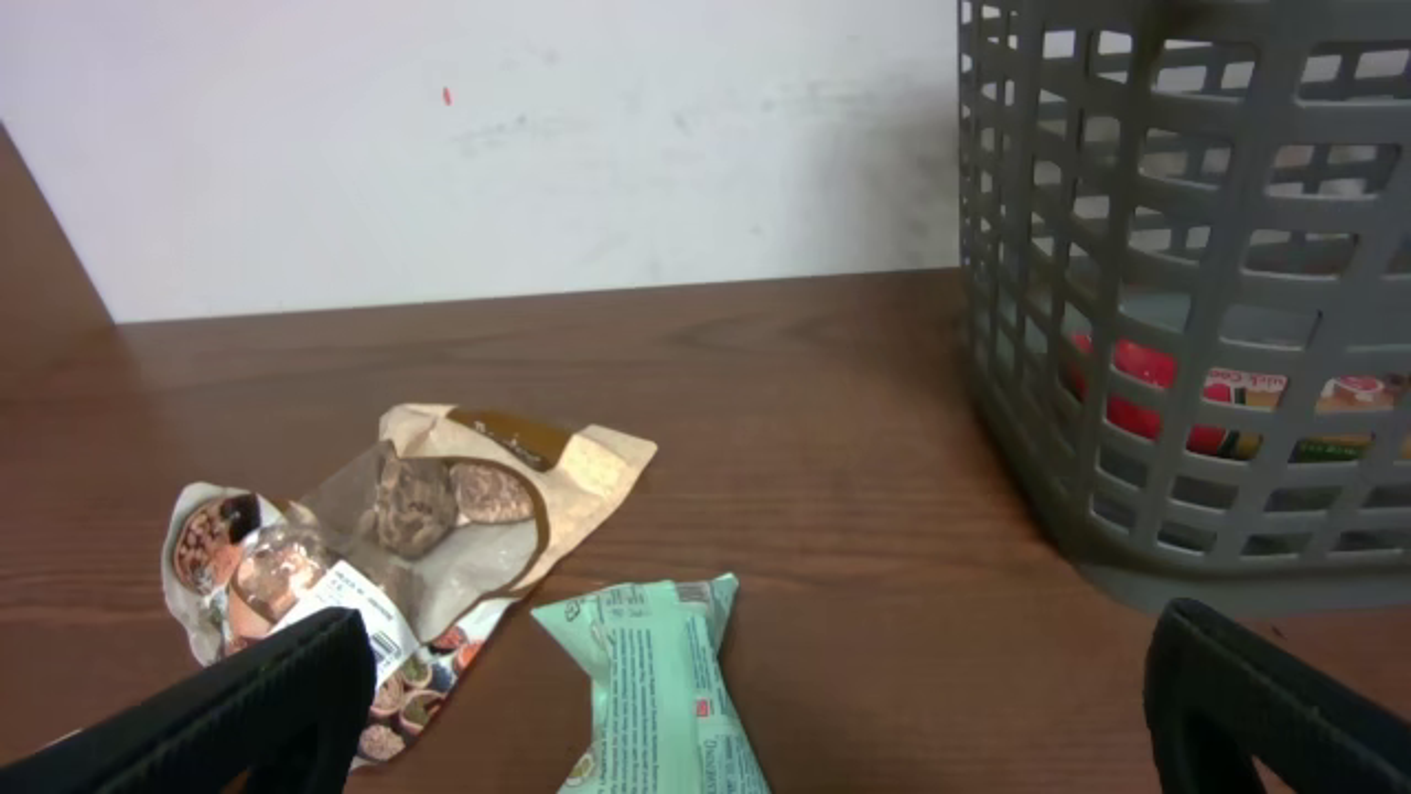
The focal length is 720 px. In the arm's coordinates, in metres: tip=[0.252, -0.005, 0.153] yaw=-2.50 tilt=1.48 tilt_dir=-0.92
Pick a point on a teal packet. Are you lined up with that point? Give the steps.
Teal packet: pixel (640, 631)
Where the gripper would land if lowered vertically: below the image
Gap right in the image ≈ -0.032 m
Gap up in the image ≈ 0.106 m
Image right, in the arm's axes = (cos(yaw), sin(yaw)) = (cos(-2.50), sin(-2.50)) = (-0.801, -0.598)
Image up, in the arm's axes = (-sin(yaw), cos(yaw)) = (0.598, -0.801)
Move = gap right × image right + gap up × image up = -0.032 × (-0.801, -0.598) + 0.106 × (0.598, -0.801) = (0.089, -0.066) m
Goal = tip + move = (0.252, -0.005) + (0.089, -0.066) = (0.341, -0.071) m
Length of the move = √(0.089² + (-0.066)²) = 0.111 m
Lined up (within 0.02 m)? 0.111 ≥ 0.02, so no
